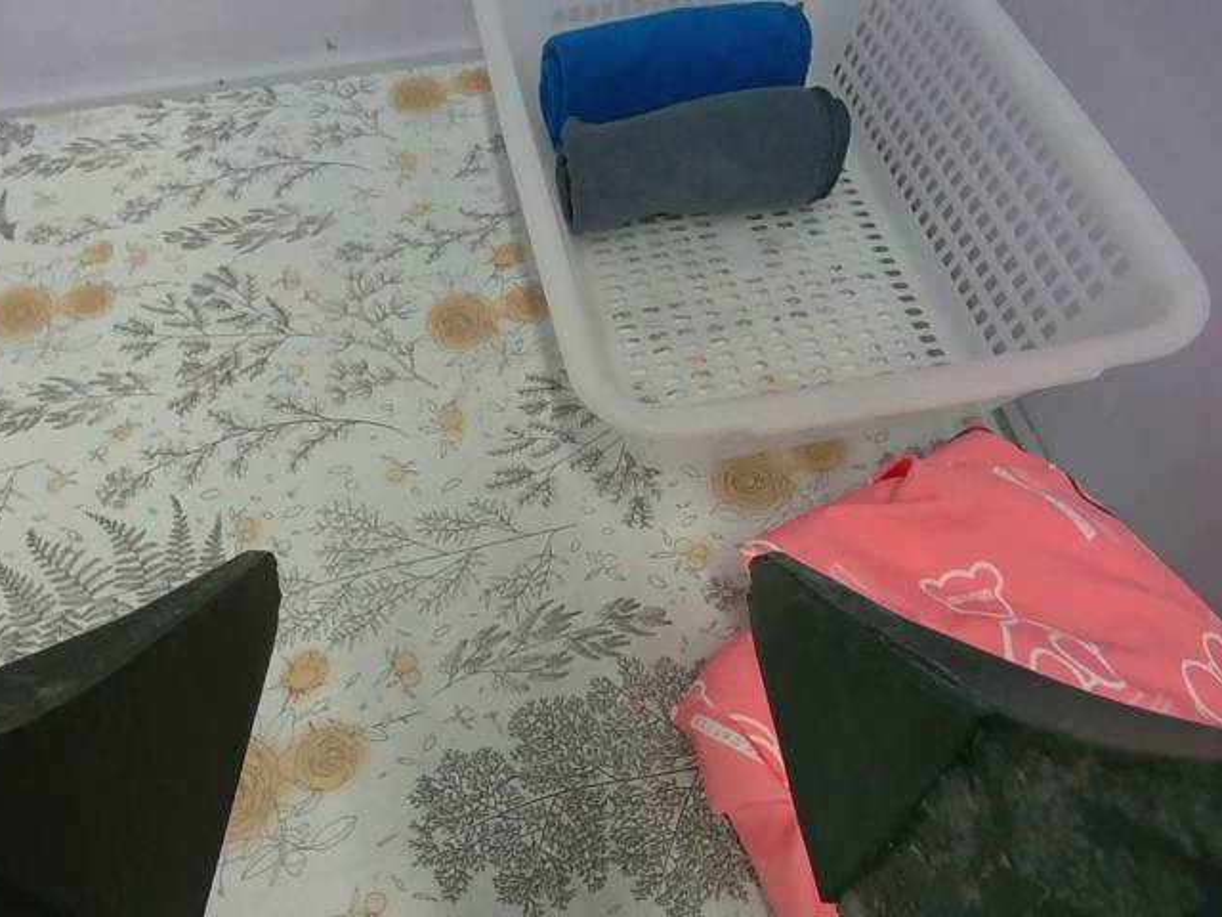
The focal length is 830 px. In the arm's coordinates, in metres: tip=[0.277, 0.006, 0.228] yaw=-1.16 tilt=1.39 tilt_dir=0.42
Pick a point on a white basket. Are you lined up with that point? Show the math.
White basket: at (988, 276)
Going straight down, the gripper lands at: (533, 773)
Gap right in the image ≈ 0.239 m
Gap up in the image ≈ 0.241 m
Image right, in the arm's axes = (cos(yaw), sin(yaw)) = (cos(-1.16), sin(-1.16)) = (0.399, -0.917)
Image up, in the arm's axes = (-sin(yaw), cos(yaw)) = (0.917, 0.399)
Move = gap right · image right + gap up · image up = 0.239 · (0.399, -0.917) + 0.241 · (0.917, 0.399) = (0.316, -0.123) m
New position = tip + move = (0.277, 0.006) + (0.316, -0.123) = (0.593, -0.117) m
Length of the move = √(0.316² + (-0.123)²) = 0.339 m
Lined up (within 0.02 m)? 0.339 ≥ 0.02, so no
